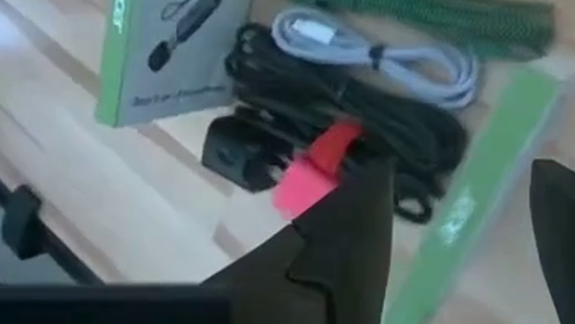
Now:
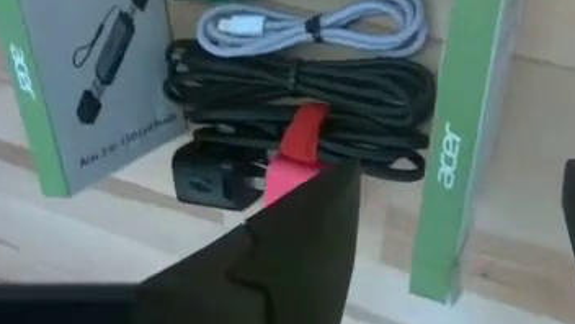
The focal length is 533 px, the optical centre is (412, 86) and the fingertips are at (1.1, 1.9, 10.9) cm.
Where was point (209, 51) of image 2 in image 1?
[277, 43]
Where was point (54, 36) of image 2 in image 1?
out of view
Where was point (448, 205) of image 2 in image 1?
[441, 259]
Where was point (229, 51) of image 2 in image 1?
[294, 49]
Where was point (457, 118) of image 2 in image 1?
[477, 184]
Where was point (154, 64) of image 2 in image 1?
[225, 37]
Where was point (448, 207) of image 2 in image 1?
[441, 261]
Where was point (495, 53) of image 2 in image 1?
[533, 137]
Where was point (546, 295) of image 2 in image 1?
out of view
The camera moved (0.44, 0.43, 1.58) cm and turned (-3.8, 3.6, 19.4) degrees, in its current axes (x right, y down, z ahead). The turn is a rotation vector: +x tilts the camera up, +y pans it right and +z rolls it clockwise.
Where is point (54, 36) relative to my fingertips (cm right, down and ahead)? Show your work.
In image 1: out of view, so can't triangulate
Depth ≈ 22.5 cm
Right of the camera ≈ -15.3 cm
Down from the camera ≈ -2.1 cm
From the fingertips = (right, down, depth) - fingertips = (-15.3, -2.1, 22.5) - (1.1, 1.9, 10.9) = (-16.4, -4.0, 11.6) cm
Is that point where the fingertips would close? no
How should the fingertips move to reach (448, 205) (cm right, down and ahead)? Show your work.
In image 1: (441, 259)
Lens distortion: small
With the camera's turn undone = (441, 259) rotated by (3.8, -3.6, -19.4) degrees = (457, 207)
Parallax in x = 457 - 448 = 9 px, too small to triangulate
Depth ≈ 17.8 cm
Right of the camera = (x - centre x) × depth / focal length = (448 - 412) × 17.8 / 533 = 1.2 cm
Down from the camera = (y - centre y) × depth / focal length = (205 - 86) × 17.8 / 533 = 4.0 cm
From the fingertips = (right, down, depth) - fingertips = (1.2, 4.0, 17.8) - (1.1, 1.9, 10.9) = (0.1, 2.1, 6.9) cm
Is that point where the fingertips would close? no
